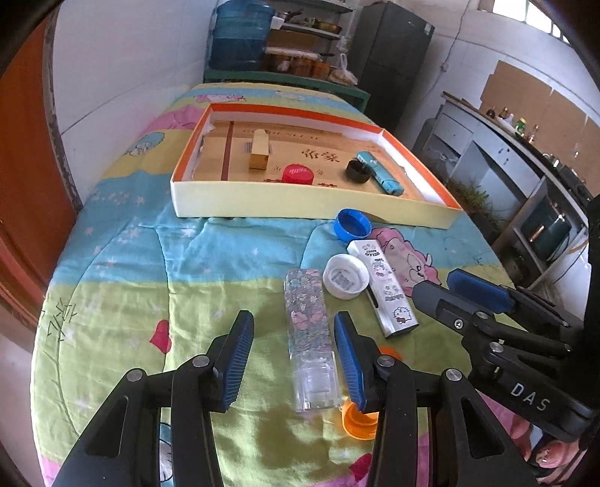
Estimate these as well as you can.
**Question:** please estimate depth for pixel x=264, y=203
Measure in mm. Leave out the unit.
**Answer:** 169

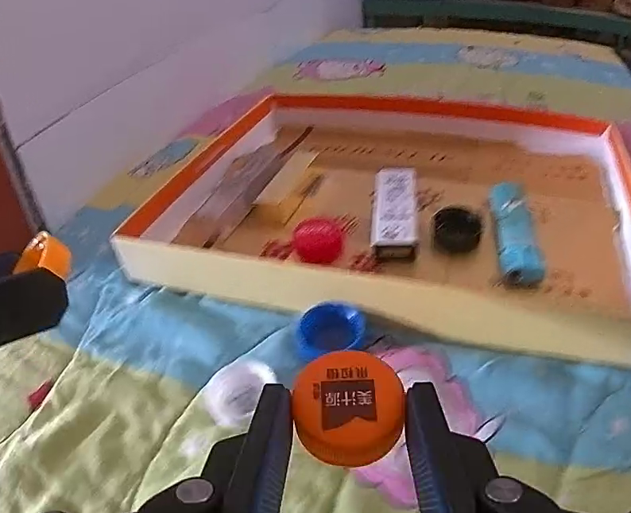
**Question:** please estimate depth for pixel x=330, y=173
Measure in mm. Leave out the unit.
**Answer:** 348

